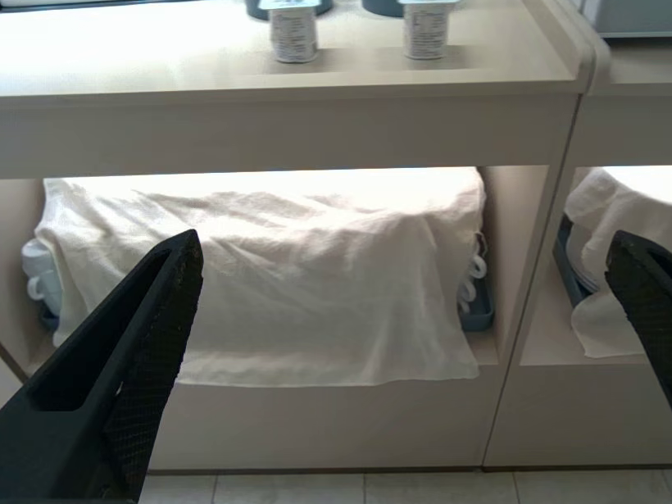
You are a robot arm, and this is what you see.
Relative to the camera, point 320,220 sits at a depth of 880 mm.
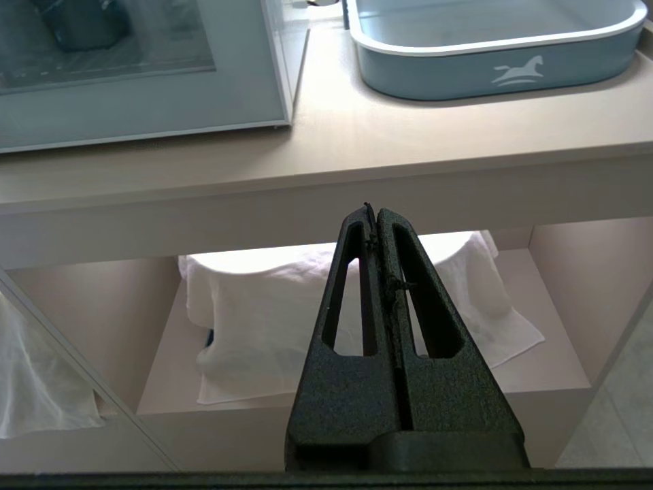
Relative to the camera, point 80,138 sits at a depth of 506 mm.
